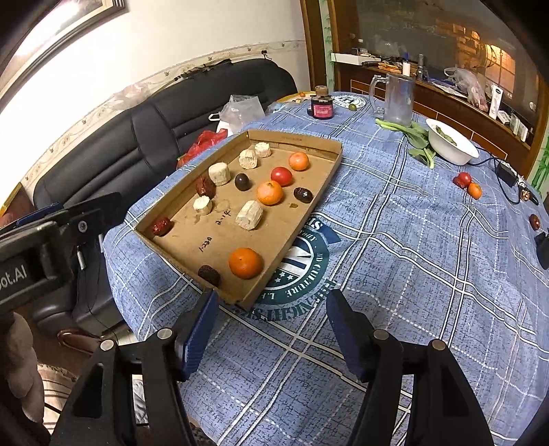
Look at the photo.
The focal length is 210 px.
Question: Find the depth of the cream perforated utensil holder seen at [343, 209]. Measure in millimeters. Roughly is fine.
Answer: No cream perforated utensil holder in view.

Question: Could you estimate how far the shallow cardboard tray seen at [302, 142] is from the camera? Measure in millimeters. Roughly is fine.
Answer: 360

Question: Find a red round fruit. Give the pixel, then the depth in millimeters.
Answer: [281, 176], 303 millimetres

